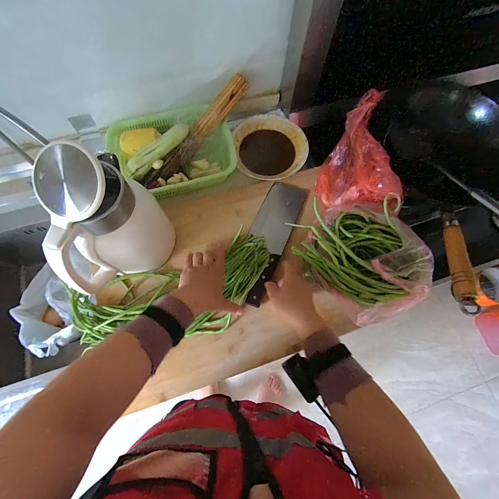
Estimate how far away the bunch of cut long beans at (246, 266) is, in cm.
54.9
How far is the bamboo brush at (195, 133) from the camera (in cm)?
62.3
